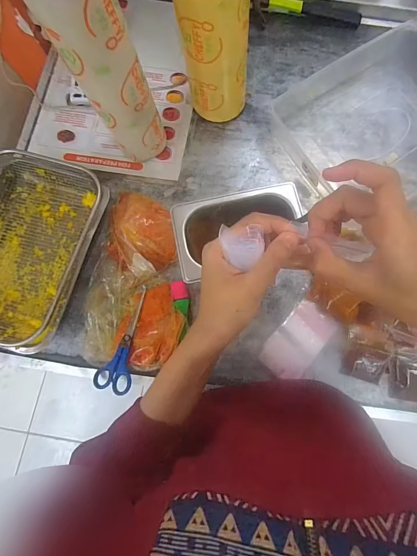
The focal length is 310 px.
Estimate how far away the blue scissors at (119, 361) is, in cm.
49.4
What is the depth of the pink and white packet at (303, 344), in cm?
50.6
